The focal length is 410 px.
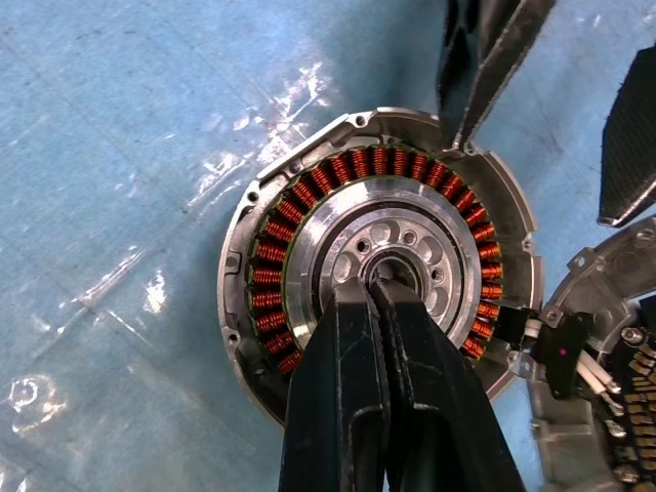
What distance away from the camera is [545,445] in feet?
0.355

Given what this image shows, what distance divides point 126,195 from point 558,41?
0.177m

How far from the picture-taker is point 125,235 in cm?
11.4

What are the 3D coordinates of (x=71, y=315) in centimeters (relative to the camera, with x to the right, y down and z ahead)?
(-7.0, 1.9, 11.1)

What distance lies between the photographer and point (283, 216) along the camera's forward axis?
10.2 cm

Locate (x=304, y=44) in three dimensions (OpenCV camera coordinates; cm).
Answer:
(-0.6, -6.6, 13.1)

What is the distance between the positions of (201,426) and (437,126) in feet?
0.362

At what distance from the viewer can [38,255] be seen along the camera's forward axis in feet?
0.355

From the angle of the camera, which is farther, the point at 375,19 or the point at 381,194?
the point at 375,19

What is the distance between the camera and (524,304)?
4.57 inches

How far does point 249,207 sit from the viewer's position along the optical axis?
3.99 inches

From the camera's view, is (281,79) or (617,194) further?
(281,79)

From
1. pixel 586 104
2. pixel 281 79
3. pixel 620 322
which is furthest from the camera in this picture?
pixel 586 104

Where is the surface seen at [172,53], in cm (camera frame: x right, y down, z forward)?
(-4.4, -5.7, 11.8)

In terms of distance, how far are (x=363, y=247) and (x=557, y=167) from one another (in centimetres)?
11.3

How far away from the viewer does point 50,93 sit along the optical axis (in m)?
0.108

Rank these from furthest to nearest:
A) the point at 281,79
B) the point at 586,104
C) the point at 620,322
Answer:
the point at 586,104
the point at 281,79
the point at 620,322

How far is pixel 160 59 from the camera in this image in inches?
4.60

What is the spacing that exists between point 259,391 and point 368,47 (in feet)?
0.377

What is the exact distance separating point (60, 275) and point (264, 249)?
0.193ft

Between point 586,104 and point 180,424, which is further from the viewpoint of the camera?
point 586,104

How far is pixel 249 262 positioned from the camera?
0.101 metres

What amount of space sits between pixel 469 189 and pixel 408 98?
0.164ft
